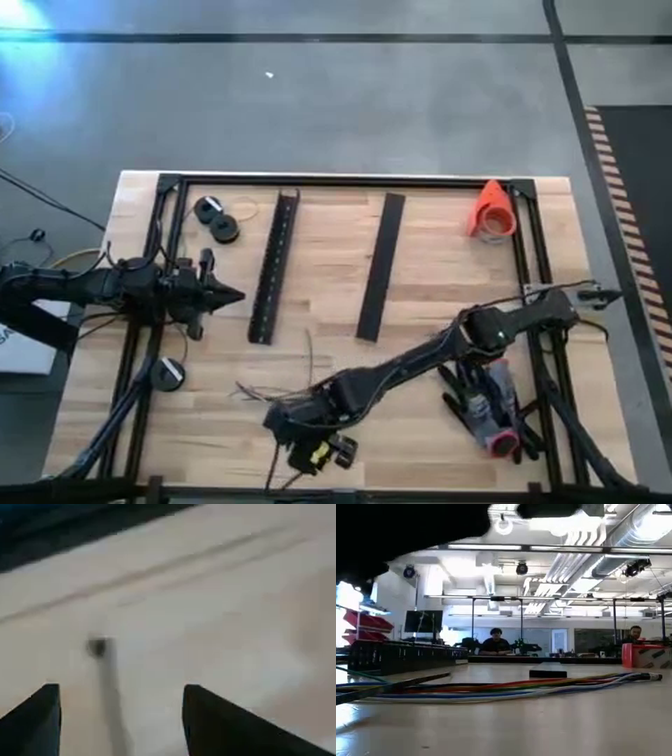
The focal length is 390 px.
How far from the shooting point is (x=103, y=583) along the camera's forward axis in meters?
0.16

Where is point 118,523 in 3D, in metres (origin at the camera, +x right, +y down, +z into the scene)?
(-0.021, -0.046, 0.167)

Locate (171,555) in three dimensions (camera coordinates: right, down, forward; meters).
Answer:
(0.001, -0.032, 0.174)

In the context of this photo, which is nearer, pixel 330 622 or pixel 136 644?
pixel 136 644

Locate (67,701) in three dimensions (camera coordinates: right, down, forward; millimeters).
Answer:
(-38, 27, 143)

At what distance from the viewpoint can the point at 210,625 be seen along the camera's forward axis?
174mm

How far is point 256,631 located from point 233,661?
0.72 inches

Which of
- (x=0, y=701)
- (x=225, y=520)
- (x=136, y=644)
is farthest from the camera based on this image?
(x=225, y=520)

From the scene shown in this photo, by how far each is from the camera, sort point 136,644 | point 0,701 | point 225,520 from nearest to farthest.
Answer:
point 0,701
point 136,644
point 225,520

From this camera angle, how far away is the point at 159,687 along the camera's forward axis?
6.26 inches

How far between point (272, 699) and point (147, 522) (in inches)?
3.68

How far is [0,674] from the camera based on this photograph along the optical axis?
0.14 metres

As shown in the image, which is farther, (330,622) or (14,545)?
(330,622)

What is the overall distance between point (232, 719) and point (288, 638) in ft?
0.37

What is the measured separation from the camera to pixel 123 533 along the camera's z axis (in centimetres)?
16.7

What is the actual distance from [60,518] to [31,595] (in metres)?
0.04

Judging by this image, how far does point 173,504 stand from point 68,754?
0.12 m

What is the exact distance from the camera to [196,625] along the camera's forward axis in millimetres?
171

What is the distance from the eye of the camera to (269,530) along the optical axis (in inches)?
7.75

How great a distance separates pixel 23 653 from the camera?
5.52 inches

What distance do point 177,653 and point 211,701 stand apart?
7.1 cm

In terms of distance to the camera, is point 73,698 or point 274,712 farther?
point 274,712

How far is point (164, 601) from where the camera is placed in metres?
0.17
